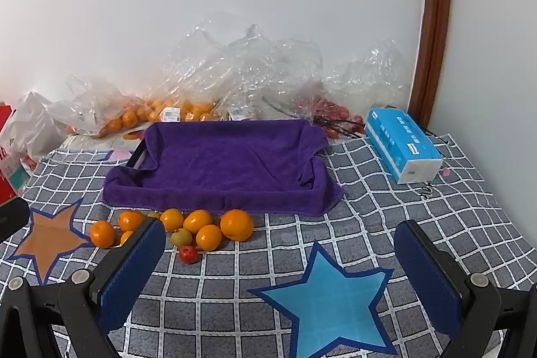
Suppose each object is pasted where the other one was. Is the orange at (237, 223) now to the left or right of the blue tissue pack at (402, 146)?
Right.
If the orange at (237, 223) rested centered on top of the blue tissue pack, would it hide the blue tissue pack from a camera looking straight down?
No.
After the orange at (237, 223) and the blue tissue pack trade places, the orange at (237, 223) ends up on which side of where it started in the image, left or right?
Right.
If objects were handed over in order from the top of the image to the bottom, which of the blue tissue pack or the orange at (237, 223) would be handed over last?
The orange.
With y pointing up, when moving the mouse from the orange at (237, 223) to the blue tissue pack, is the vertical offset positive or negative?
Positive.
If the orange at (237, 223) and the blue tissue pack were each laid flat in a case, which would need the shorter case, the blue tissue pack or the orange at (237, 223)?
The orange.
